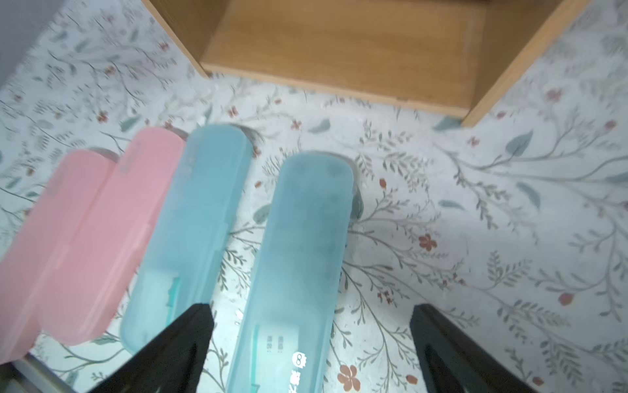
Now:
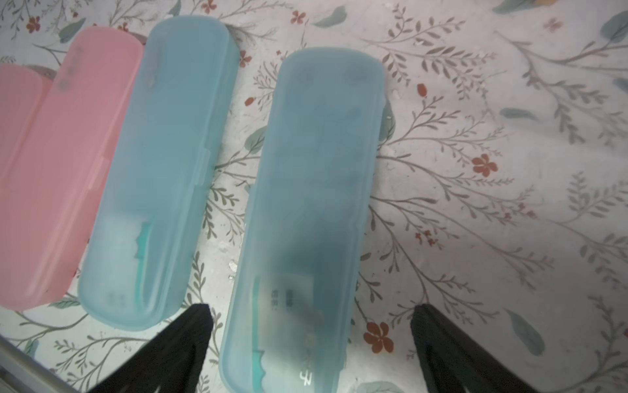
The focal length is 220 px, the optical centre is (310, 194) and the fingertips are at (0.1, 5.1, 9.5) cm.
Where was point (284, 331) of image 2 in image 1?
[276, 369]
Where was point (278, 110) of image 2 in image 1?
[280, 195]
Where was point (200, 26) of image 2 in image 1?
[226, 133]
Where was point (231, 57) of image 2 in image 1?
[246, 154]
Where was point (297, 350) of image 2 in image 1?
[284, 386]
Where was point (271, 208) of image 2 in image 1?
[271, 270]
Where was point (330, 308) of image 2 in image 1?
[311, 351]
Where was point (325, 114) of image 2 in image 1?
[312, 198]
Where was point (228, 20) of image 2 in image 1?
[246, 123]
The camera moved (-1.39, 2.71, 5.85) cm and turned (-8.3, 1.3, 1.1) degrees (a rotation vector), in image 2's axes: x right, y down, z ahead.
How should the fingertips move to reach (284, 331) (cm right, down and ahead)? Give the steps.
Same point in image 1: (276, 369)
Lens distortion: small
Without the rotation = (276, 369) rotated by (8.3, -1.3, -1.1) degrees = (277, 323)
Shift in y = 323 − 331 = -8 px, too small to triangulate
Estimated depth ≈ 13.1 cm
Right of the camera ≈ -1.6 cm
Down from the camera ≈ 7.6 cm
From the fingertips = (right, down, depth) − fingertips = (-1.6, 7.6, 13.1) − (0.1, 5.1, 9.5) = (-1.7, 2.5, 3.6) cm
Between the fingers? no
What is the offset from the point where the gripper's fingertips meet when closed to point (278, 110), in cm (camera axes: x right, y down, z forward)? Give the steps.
Same point in image 1: (280, 195)
Lens distortion: small, but non-square pixels can throw off triangulation
Estimated depth ≈ 16.7 cm
Right of the camera ≈ -2.4 cm
Down from the camera ≈ -5.9 cm
From the fingertips = (right, down, depth) − fingertips = (-2.4, -5.9, 16.7) − (0.1, 5.1, 9.5) = (-2.5, -11.0, 7.2) cm
Between the fingers? no
